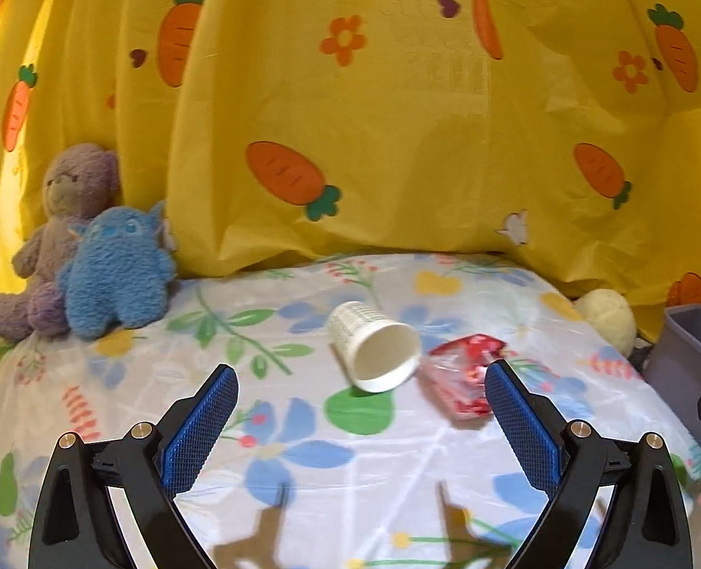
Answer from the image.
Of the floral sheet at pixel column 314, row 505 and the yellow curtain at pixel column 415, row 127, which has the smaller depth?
floral sheet
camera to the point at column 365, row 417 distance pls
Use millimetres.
235
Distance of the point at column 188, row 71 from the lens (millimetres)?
268
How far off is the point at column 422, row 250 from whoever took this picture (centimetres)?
46.8
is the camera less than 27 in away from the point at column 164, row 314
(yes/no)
Yes.
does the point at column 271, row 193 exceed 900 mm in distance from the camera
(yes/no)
No.
